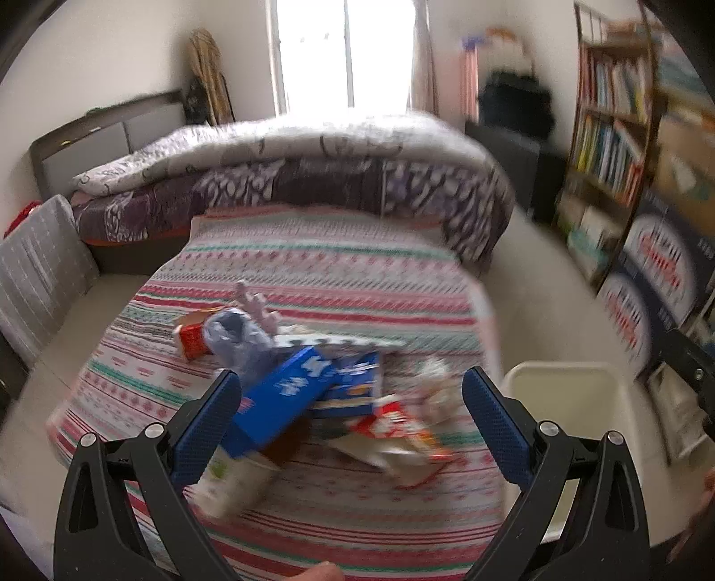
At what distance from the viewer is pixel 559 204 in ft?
3.164

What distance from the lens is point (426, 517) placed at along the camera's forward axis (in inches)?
7.09

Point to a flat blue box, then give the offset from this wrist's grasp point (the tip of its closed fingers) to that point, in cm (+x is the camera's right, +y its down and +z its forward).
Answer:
[352, 389], offset (0.1, 4.4, 9.3)

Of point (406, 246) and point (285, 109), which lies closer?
point (406, 246)

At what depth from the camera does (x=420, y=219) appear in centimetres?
58.9

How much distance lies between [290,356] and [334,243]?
0.908 feet

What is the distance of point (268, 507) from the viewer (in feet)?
0.628

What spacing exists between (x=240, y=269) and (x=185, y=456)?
17.03 inches

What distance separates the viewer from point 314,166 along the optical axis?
627 millimetres

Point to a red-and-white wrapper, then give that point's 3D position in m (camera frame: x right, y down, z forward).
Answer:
(397,425), at (0.038, 0.106, 0.208)

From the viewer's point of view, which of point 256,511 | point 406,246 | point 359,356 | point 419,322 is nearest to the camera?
point 256,511

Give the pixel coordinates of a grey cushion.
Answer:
(40, 263)

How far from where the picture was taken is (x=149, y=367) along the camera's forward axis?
305mm

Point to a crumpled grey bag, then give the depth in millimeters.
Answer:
[238, 339], 242 millimeters

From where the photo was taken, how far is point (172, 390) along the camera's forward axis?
0.281m

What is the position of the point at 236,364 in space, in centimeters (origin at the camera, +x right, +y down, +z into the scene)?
(-11.0, 6.4, 24.1)

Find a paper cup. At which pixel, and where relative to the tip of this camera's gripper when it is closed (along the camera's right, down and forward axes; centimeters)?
(232, 482), offset (-10.0, 12.1, 4.5)

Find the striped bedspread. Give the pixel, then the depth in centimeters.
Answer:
(313, 267), 44.8 centimeters

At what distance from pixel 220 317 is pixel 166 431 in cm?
20.3

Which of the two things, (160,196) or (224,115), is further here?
(224,115)

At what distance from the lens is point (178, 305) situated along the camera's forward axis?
0.399 metres

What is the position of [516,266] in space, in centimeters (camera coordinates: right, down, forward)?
(60.6, -11.1, 88.0)

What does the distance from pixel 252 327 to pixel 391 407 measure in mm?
148
